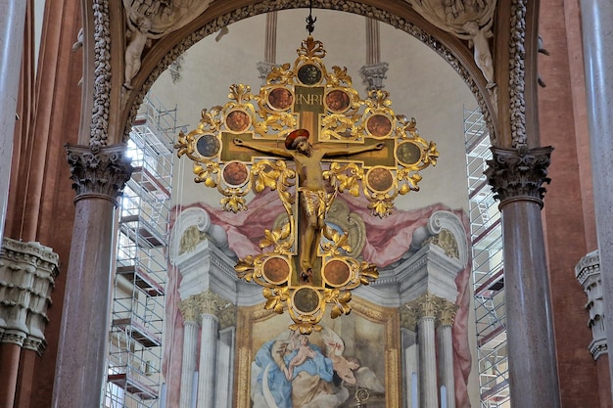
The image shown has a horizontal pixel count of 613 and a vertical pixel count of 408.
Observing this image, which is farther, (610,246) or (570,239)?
(570,239)

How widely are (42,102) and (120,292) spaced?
3833 millimetres

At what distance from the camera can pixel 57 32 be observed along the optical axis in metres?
12.6

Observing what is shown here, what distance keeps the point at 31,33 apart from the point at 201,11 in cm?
227

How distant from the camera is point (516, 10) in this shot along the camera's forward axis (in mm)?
10242

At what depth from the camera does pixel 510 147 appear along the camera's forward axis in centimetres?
995

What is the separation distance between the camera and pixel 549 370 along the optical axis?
892 centimetres

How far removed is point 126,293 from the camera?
50.8 ft

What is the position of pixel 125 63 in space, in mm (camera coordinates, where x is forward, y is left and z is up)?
(10422, 1572, 1227)

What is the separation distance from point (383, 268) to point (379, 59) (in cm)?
302

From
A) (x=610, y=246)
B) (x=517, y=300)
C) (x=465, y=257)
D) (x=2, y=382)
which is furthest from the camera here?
(x=465, y=257)

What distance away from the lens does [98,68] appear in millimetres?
10297

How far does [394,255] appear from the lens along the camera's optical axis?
16.0 meters

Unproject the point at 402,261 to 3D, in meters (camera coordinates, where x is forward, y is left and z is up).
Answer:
(15.96, -1.29, -0.77)

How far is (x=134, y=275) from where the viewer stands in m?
14.8

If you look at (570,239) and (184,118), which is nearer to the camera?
(570,239)

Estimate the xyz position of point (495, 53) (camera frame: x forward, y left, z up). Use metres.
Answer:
(10.40, -1.64, 1.31)

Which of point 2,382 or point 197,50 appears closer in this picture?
point 2,382

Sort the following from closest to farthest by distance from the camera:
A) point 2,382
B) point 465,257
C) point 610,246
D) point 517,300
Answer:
point 610,246, point 517,300, point 2,382, point 465,257

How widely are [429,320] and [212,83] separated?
4.46m

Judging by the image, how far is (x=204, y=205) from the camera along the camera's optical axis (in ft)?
53.0

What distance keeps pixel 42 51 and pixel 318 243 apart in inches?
161

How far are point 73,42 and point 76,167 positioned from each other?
3.41 meters
